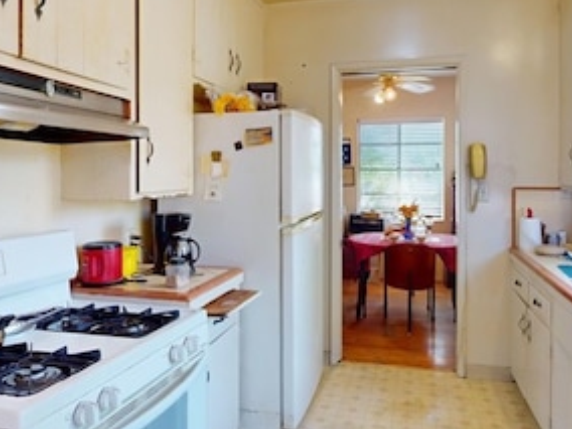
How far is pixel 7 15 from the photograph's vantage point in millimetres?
1453

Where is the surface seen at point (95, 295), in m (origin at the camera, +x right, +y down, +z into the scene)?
(-0.73, 0.32, 2.02)

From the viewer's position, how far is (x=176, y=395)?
158 centimetres

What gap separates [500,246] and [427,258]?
43.9 inches

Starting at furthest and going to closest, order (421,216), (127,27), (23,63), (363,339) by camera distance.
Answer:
1. (421,216)
2. (363,339)
3. (127,27)
4. (23,63)

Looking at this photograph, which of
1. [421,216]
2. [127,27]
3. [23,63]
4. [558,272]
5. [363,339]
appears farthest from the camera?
[421,216]

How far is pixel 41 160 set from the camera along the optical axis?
6.69 ft

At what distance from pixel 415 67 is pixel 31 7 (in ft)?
8.62

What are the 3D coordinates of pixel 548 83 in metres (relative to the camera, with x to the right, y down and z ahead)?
(1.72, -0.84, 3.33)

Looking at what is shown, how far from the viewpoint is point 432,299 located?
4981 mm

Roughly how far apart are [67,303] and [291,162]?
1221 mm

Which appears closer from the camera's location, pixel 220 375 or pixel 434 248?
pixel 220 375

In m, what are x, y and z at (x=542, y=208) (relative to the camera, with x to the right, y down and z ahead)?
(1.71, -0.03, 3.33)

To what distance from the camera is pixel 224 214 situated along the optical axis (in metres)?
2.67

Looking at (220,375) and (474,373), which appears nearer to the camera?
(220,375)

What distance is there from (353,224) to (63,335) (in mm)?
5465

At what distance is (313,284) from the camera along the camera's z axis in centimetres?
302

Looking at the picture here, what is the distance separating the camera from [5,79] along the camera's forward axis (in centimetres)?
145

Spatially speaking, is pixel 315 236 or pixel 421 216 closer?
pixel 315 236

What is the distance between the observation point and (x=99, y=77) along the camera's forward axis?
1.85 meters

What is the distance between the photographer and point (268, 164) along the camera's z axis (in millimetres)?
2593

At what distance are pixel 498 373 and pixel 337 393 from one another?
1149 mm

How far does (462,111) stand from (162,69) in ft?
6.84
